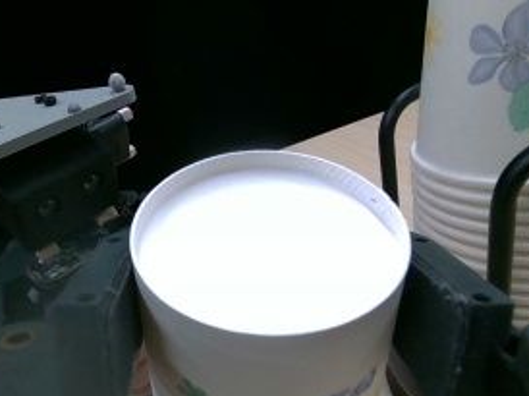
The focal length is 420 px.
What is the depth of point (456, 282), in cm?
7.6
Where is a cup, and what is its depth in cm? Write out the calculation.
Pixel: (269, 236)
Edge pixels: (141, 307), (396, 307)
Size in the image = 396 - 141 = 255 px
Physical size ≈ 4.7 cm
Distance = focal length · physical size / size in the image = 420 · 4.7 / 255 = 7.7 cm
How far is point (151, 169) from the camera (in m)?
1.050
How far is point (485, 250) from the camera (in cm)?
14.1
